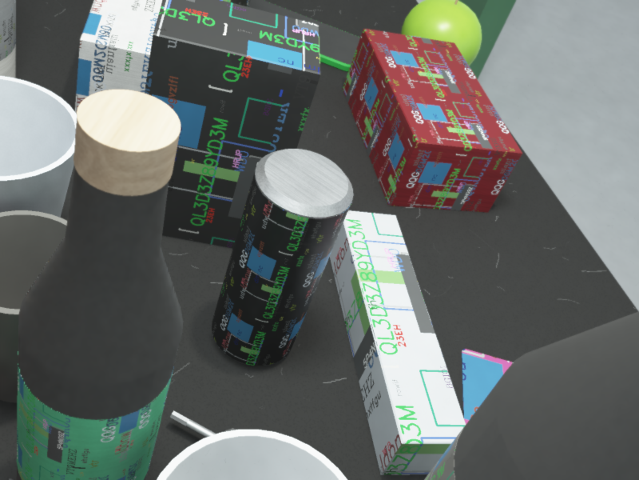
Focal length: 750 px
how far apart the box at pixel (x=228, y=105) and the can at pixel (x=279, y=254)
(in inches) Number only.
4.3
how far apart pixel (x=399, y=434) and pixel (x=13, y=452)
(in inches) Number only.
7.9
how far apart pixel (x=314, y=196) and pixel (x=11, y=446)
(in inches) Number only.
7.9
how far apart pixel (x=414, y=440) and pixel (x=470, y=410)
(in inches) Number only.
3.3
depth of the box at pixel (x=228, y=105)
(in inches) Number only.
17.4
The can at pixel (x=279, y=254) is how far from the camera? (in inches) Number only.
15.3
Guess how far pixel (x=44, y=195) is from the lens. (in inches) Number only.
15.6
